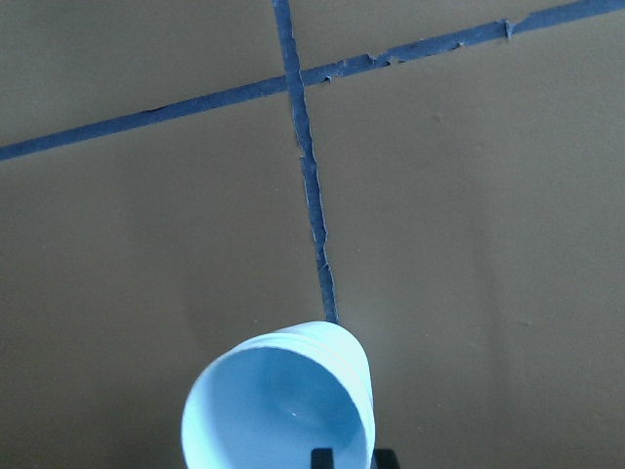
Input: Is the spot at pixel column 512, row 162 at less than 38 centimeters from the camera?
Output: yes
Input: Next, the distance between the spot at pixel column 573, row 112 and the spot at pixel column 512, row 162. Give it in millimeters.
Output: 41 millimeters
